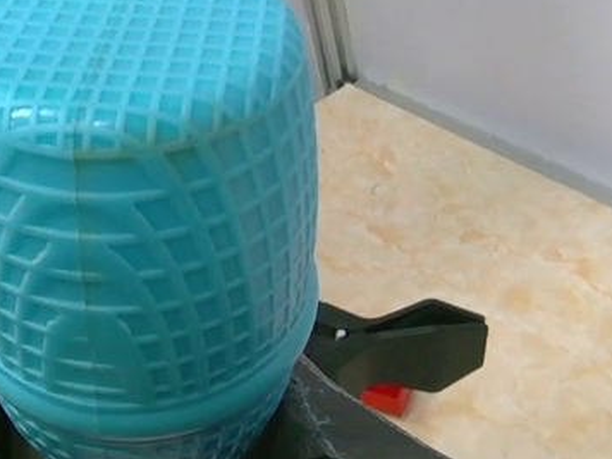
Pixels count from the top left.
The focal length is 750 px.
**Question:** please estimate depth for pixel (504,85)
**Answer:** 0.695 metres

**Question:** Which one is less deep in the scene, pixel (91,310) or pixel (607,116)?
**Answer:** pixel (91,310)

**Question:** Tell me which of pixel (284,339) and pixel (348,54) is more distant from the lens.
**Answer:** pixel (348,54)

